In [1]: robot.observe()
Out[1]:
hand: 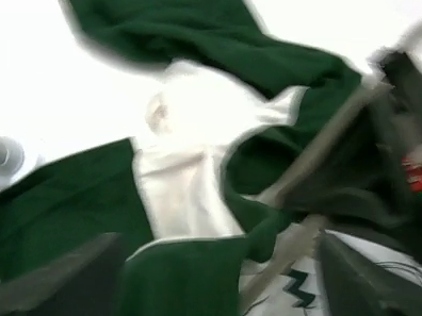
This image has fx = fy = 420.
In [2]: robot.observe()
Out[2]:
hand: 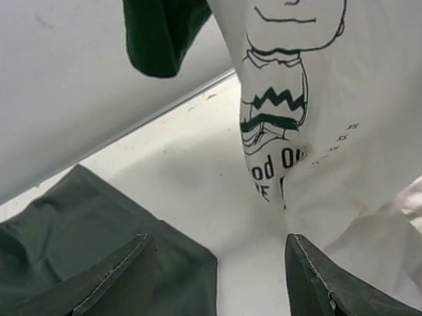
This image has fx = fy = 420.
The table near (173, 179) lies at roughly 24.9 inches from the camera.
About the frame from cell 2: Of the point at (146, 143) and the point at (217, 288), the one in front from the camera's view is the point at (217, 288).
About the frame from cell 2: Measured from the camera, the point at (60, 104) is 27.4 inches away.
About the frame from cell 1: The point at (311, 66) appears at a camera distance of 12.9 inches.
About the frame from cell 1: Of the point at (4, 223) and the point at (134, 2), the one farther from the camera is the point at (134, 2).
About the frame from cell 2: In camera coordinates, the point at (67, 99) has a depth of 27.2 inches.
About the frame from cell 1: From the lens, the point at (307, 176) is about 9.3 inches away.
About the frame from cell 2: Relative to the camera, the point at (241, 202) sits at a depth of 22.6 inches.
